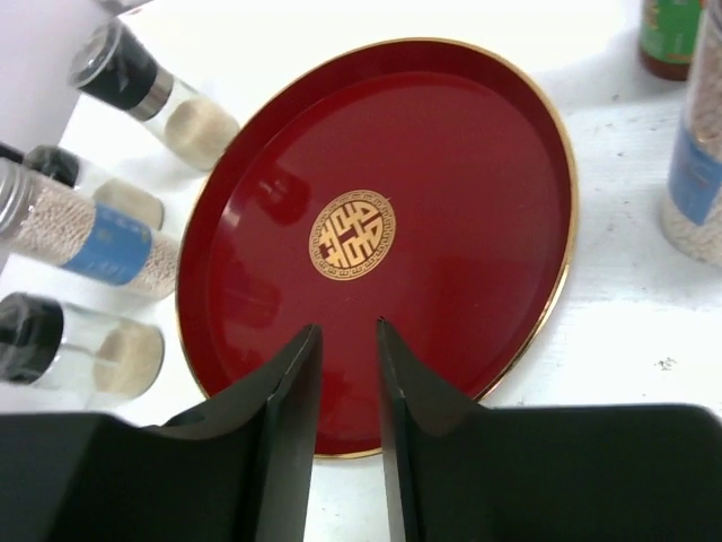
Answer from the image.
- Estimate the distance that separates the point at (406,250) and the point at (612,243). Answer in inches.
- 4.7 in.
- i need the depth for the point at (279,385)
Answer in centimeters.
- 9.2 cm.
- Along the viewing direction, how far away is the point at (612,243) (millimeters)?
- 241 mm.
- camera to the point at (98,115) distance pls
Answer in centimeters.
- 59.3 cm.
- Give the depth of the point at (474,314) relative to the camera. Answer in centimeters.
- 26.0 cm.
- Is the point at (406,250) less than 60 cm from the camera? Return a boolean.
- True
